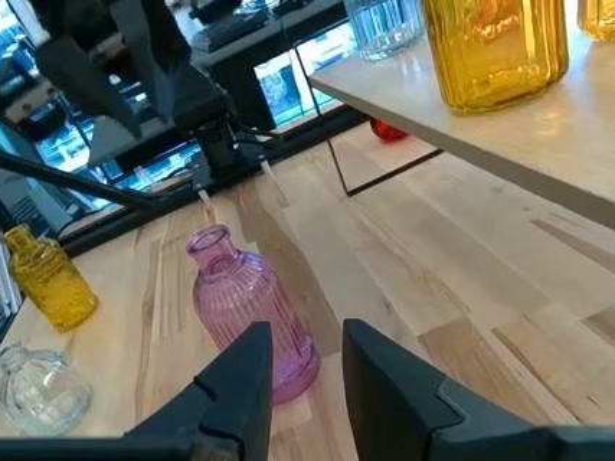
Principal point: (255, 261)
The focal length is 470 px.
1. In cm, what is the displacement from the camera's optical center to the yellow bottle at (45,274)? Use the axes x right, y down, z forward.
-25.2, 1.6, 53.4
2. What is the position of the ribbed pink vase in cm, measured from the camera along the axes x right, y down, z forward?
-1.5, 2.3, 29.0
